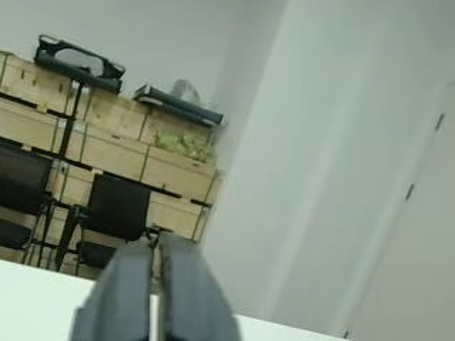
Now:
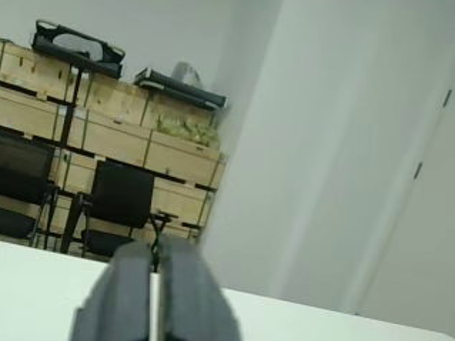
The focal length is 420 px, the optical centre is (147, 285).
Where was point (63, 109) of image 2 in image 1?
[63, 122]
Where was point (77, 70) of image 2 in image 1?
[78, 84]
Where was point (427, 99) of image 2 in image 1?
[419, 123]
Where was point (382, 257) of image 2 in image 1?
[374, 277]
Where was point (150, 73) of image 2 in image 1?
[149, 89]
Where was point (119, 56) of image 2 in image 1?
[119, 72]
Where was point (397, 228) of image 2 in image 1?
[388, 249]
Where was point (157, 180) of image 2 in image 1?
[153, 194]
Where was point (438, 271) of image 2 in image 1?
[428, 292]
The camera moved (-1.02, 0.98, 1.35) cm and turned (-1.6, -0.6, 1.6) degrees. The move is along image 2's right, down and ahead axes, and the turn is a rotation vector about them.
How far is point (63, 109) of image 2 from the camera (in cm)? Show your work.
In image 1: (63, 122)
Lens distortion: small
Without the rotation = (63, 122) rotated by (1.6, 0.6, -1.6) degrees = (62, 111)
Shift in y = 111 - 109 = 2 px, too small to triangulate
Estimated depth ≈ 262.3 cm
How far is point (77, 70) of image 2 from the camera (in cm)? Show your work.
In image 1: (78, 84)
Lens distortion: small
Without the rotation = (78, 84) rotated by (1.6, 0.6, -1.6) degrees = (76, 72)
Shift in y = 72 - 70 = 2 px, too small to triangulate
Estimated depth ≈ 260.7 cm
